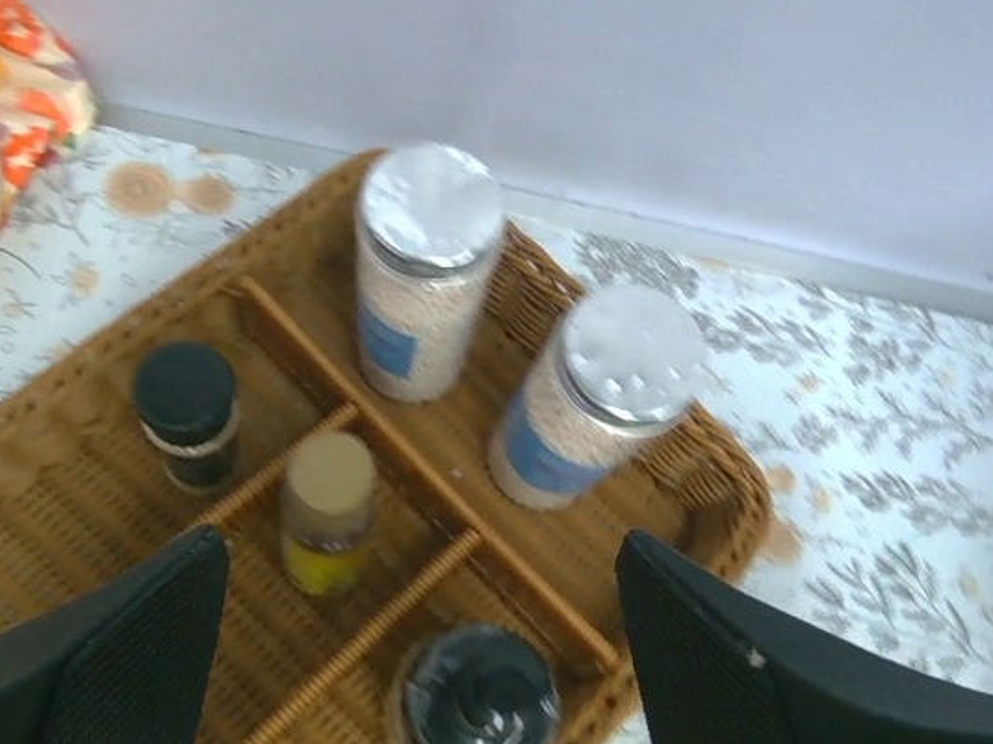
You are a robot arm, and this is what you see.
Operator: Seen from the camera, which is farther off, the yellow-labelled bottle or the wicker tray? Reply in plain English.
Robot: It's the wicker tray.
